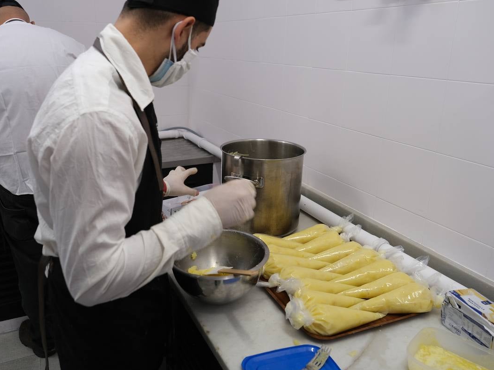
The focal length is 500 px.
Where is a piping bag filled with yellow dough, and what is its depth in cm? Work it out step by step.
Position in the image: (325, 318)
Edges: (285, 315), (381, 318)
Apparent span = √((381 - 285)² + (318 - 315)²) = 96 px
Physical span ≈ 24.3 cm
Depth = focal length × physical span / apparent span = 500 × 24.3 / 96 = 126.6 cm
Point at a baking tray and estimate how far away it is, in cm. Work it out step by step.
Position in the image: (375, 323)
Edges: (268, 293), (419, 313)
Apparent span = √((419 - 268)² + (313 - 293)²) = 152 px
Physical span ≈ 41.4 cm
Depth = focal length × physical span / apparent span = 500 × 41.4 / 152 = 136.2 cm
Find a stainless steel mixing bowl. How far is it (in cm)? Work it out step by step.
Position in the image: (222, 256)
Edges: (181, 287), (265, 245)
Apparent span = √((265 - 181)² + (287 - 245)²) = 94 px
Physical span ≈ 28.2 cm
Depth = focal length × physical span / apparent span = 500 × 28.2 / 94 = 150.0 cm
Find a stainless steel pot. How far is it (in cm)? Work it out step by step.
Position in the image: (268, 181)
Edges: (251, 138), (287, 234)
Apparent span = √((287 - 251)² + (234 - 138)²) = 103 px
Physical span ≈ 34.9 cm
Depth = focal length × physical span / apparent span = 500 × 34.9 / 103 = 169.4 cm
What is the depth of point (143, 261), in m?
1.070
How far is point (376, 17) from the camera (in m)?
1.664
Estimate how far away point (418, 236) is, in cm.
161.5
